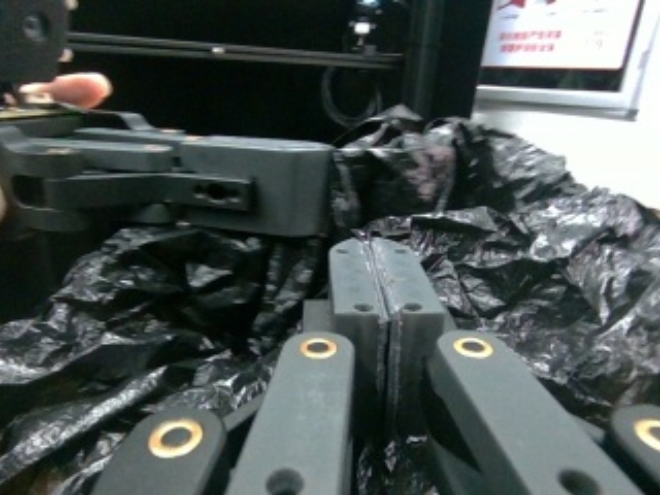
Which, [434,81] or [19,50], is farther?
[434,81]

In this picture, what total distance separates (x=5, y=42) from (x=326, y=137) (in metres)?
1.514

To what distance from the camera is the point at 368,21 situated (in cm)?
144.9

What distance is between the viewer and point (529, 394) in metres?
0.060

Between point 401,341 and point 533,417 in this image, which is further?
point 401,341

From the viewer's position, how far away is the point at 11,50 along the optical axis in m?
0.129

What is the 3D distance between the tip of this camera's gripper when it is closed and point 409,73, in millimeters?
1557

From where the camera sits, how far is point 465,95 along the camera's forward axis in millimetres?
1451

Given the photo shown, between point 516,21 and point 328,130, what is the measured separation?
0.720 metres

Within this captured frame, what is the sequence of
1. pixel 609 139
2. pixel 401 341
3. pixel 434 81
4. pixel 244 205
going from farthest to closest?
pixel 434 81 → pixel 609 139 → pixel 244 205 → pixel 401 341

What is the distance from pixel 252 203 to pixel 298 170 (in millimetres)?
14

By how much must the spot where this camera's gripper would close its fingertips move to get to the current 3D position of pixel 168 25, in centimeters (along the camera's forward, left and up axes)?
(104.6, 43.0, 58.4)

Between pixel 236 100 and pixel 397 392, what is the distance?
1391 mm

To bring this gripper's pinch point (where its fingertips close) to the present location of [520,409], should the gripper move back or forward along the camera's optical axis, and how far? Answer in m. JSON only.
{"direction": "back", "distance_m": 0.055}

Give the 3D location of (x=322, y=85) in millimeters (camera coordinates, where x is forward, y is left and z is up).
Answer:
(1508, 24, 546)

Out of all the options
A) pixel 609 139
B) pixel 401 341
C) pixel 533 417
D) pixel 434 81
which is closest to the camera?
pixel 533 417

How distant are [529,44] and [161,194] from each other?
1.667 metres

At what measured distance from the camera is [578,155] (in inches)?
55.69

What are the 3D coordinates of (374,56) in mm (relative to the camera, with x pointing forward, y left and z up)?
(1489, -148, 636)

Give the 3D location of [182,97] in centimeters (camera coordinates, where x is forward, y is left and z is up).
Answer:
(126.2, 41.6, 42.3)

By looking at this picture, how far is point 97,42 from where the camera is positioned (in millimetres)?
1064

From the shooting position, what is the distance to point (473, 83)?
141.8 cm

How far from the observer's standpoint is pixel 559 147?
1459mm

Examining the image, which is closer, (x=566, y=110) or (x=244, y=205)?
(x=244, y=205)

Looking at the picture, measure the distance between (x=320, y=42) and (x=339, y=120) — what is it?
277 mm

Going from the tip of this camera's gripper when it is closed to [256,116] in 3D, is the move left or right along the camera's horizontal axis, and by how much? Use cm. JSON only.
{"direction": "left", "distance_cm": 23.9}

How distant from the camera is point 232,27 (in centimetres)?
124.6
